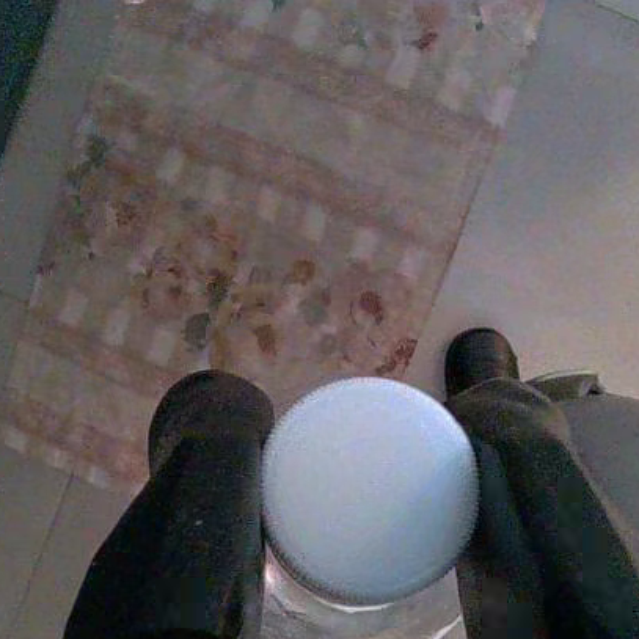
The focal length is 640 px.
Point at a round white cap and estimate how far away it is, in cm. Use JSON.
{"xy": [368, 485], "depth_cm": 8.0}
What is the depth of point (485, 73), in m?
0.59
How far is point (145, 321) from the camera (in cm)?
66.6
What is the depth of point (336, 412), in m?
0.08
